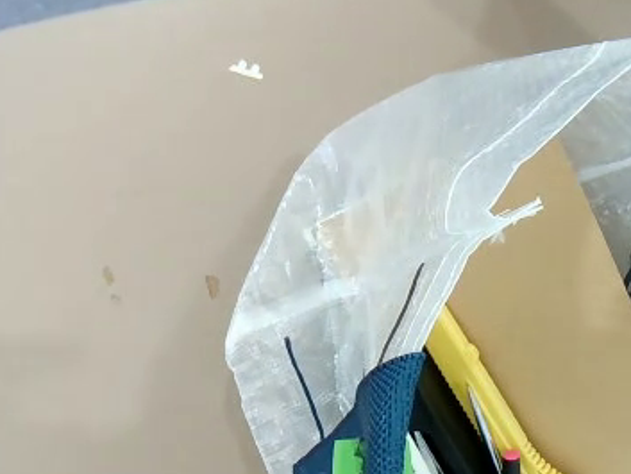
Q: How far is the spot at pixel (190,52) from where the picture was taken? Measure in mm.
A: approximately 400 millimeters
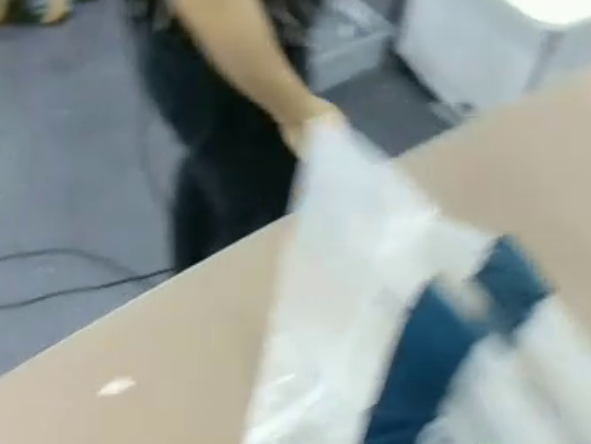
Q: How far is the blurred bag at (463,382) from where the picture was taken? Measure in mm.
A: approximately 294 millimeters
